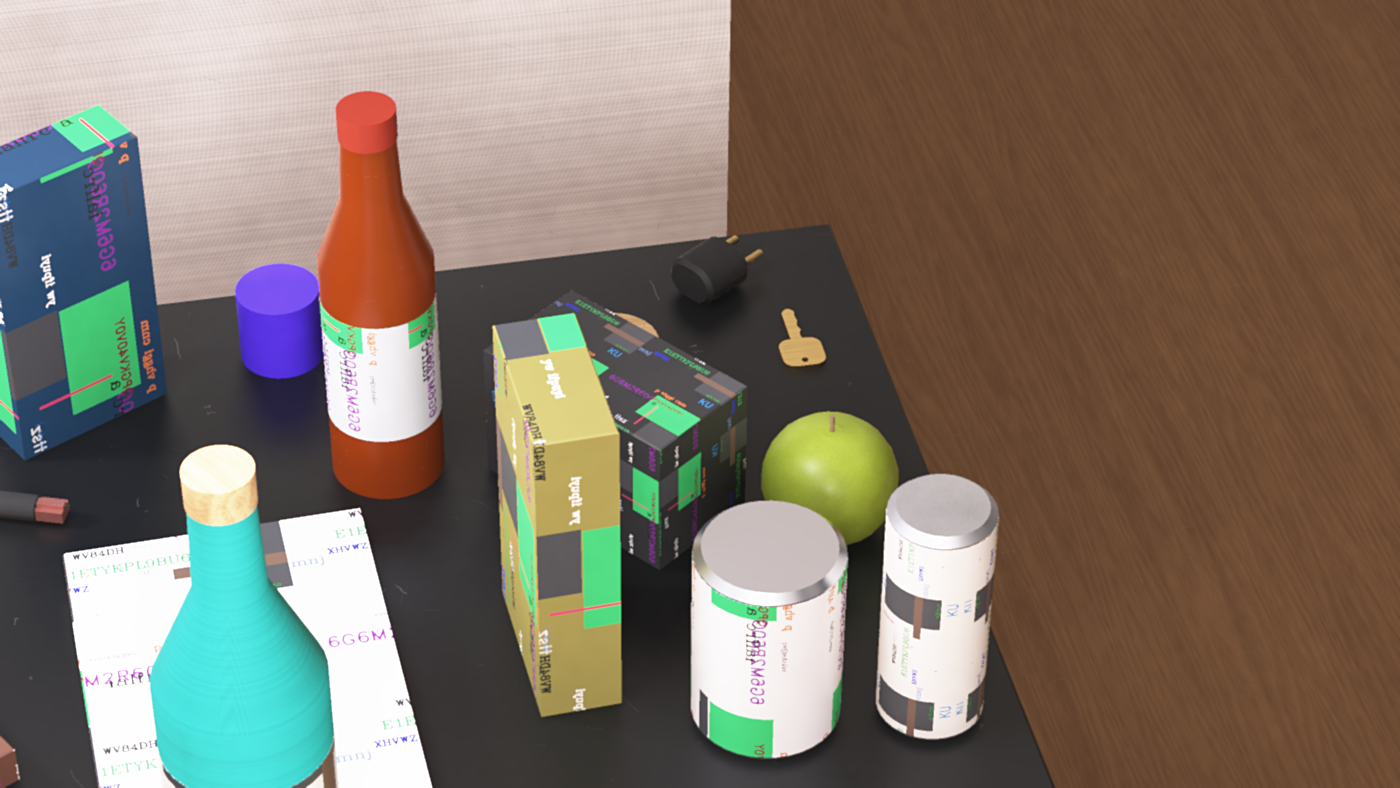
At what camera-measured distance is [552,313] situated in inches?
71.69

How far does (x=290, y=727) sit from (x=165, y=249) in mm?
938

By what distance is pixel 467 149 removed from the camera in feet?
7.635

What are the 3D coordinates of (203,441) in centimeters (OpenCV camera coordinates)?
(-26.9, 2.6, 186.6)

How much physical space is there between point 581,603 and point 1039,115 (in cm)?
197.6

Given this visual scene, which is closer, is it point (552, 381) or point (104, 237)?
point (552, 381)

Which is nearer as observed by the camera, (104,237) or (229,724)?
(229,724)

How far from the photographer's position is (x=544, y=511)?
5.313 ft

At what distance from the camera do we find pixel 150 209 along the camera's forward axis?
2304 millimetres

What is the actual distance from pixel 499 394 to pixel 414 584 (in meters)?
0.151

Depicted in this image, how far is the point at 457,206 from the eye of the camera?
2355 millimetres

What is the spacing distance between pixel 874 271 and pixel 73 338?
160.5 centimetres

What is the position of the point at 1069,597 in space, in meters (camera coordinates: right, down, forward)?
(0.321, 0.177, 2.994)

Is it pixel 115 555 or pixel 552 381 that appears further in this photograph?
pixel 115 555

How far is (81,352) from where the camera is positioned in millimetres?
1838

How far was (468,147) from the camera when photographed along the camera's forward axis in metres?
2.326

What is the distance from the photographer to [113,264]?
182.1cm

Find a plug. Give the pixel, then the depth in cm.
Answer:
[32, 507], 180.6 cm
